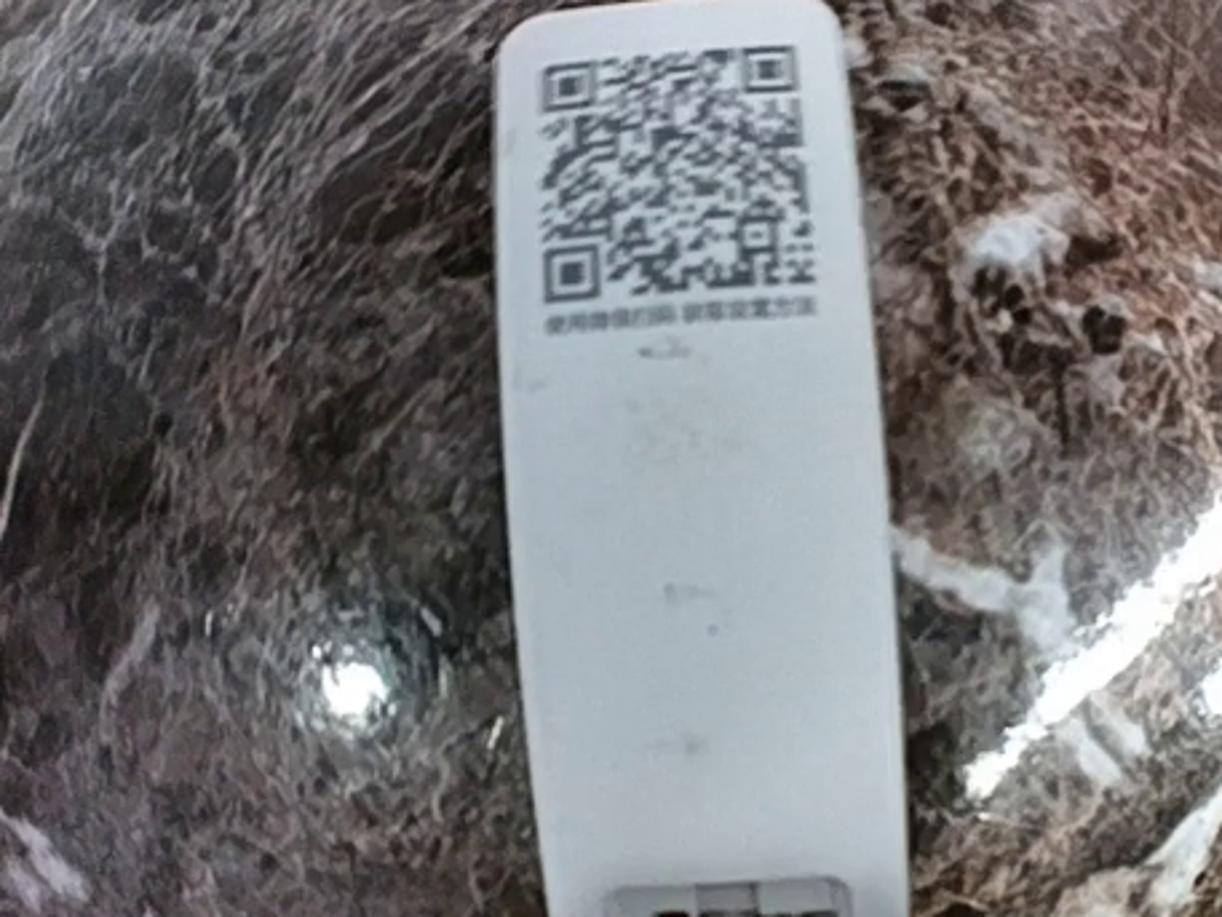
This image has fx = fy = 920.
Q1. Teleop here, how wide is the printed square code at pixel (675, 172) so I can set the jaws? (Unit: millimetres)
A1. 25 mm or so.

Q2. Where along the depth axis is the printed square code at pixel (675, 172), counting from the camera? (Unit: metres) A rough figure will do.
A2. 0.08 m or so.

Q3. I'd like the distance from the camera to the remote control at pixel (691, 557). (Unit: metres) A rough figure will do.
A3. About 0.08 m from the camera.

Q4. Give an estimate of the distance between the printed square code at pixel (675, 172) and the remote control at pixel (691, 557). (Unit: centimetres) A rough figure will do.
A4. Around 4 cm, point to point.

